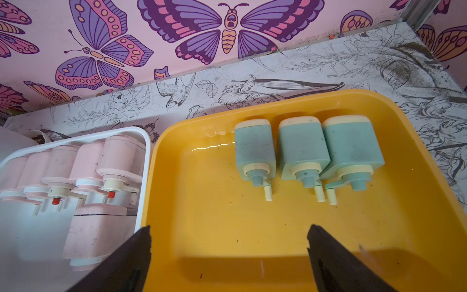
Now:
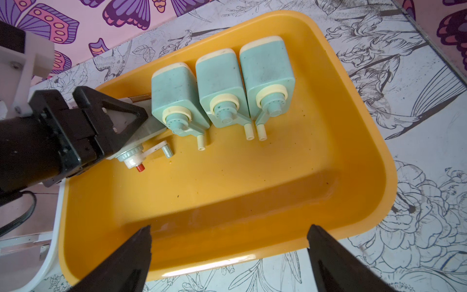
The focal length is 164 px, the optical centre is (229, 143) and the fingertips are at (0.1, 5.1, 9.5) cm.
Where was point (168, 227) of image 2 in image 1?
[226, 273]
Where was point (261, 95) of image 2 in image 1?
[348, 170]
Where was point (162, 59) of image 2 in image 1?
[243, 110]
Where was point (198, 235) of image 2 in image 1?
[260, 290]
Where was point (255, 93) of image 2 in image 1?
[341, 167]
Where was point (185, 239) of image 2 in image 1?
[245, 290]
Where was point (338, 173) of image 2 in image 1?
[412, 257]
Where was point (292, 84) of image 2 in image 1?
[379, 165]
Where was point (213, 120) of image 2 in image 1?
[284, 175]
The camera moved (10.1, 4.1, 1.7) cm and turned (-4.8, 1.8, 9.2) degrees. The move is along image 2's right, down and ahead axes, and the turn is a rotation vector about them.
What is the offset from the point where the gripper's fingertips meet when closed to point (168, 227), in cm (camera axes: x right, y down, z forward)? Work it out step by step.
Same point in image 1: (226, 273)
Lens distortion: small
Without the rotation = (226, 273) rotated by (4.8, -1.8, -9.2) degrees = (240, 251)
Parallax in x = 240 - 168 = 72 px
Pixels from centre = 240 - 229 = 11 px
Depth = (focal length * move right - pixels from centre * move ahead) / parallax = (164 * 10.1 - 11 * 1.7) / 72 = (1656.4 - 18.7) / 72 = 1637.7 / 72 = 22.7 cm
Right of the camera: about -8.4 cm
Down from the camera: about 10.9 cm
Offset = (right, down, depth) - fingertips = (-8.4, 10.9, 22.7) - (0.1, 5.1, 9.5) = (-8.5, 5.8, 13.2) cm
If I closed now, would that point be between the fingertips? no
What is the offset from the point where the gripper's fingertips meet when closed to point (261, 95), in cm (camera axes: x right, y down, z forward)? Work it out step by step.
Same point in image 1: (348, 170)
Lens distortion: small
Without the rotation = (348, 170) rotated by (4.8, -1.8, -9.2) degrees = (341, 137)
Parallax in x = 341 - 261 = 80 px
Pixels from centre = 341 - 229 = 112 px
Depth = (focal length * move right - pixels from centre * move ahead) / parallax = (164 * 10.1 - 112 * 1.7) / 80 = (1656.4 - 190.4) / 80 = 1466 / 80 = 18.3 cm
Right of the camera: about 3.6 cm
Down from the camera: about -5.0 cm
Offset = (right, down, depth) - fingertips = (3.6, -5.0, 18.3) - (0.1, 5.1, 9.5) = (3.5, -10.1, 8.8) cm
If I closed now, would that point be between the fingertips? no
